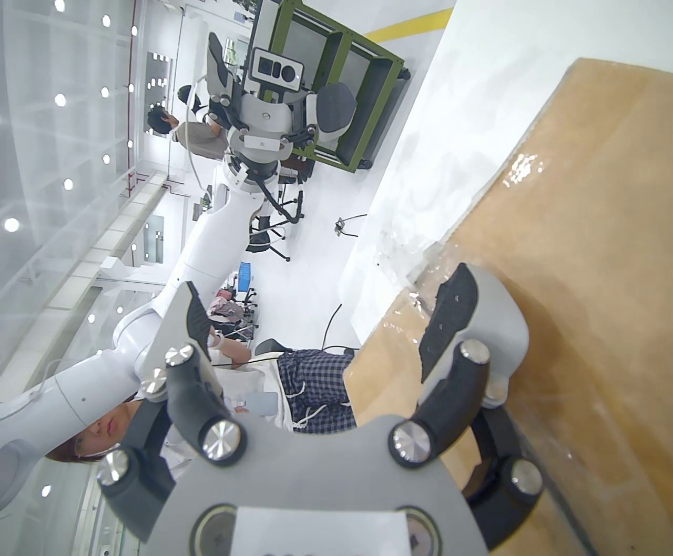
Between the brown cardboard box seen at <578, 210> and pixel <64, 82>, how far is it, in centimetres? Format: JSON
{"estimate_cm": 606}
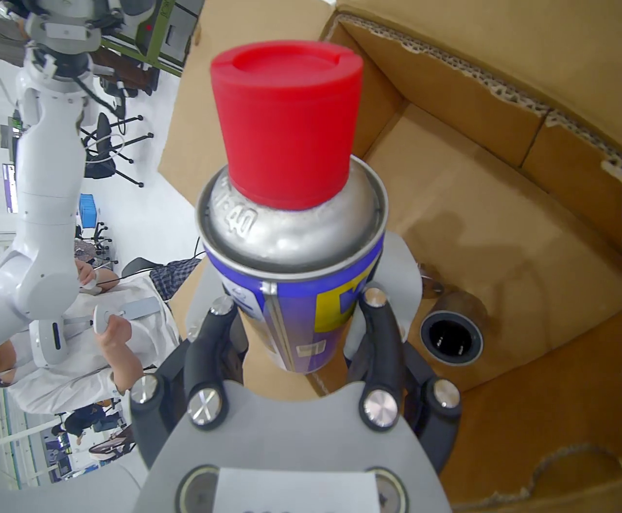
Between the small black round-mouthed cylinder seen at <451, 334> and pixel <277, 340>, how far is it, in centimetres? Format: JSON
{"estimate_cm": 19}
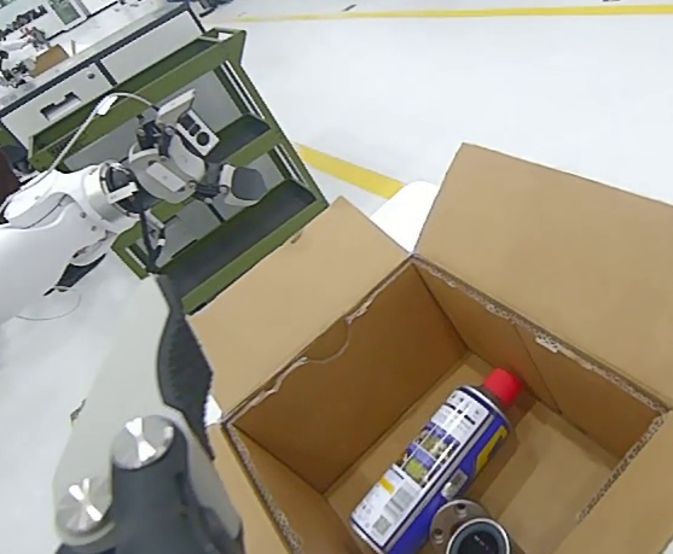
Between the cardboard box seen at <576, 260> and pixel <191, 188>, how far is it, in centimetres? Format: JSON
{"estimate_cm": 46}
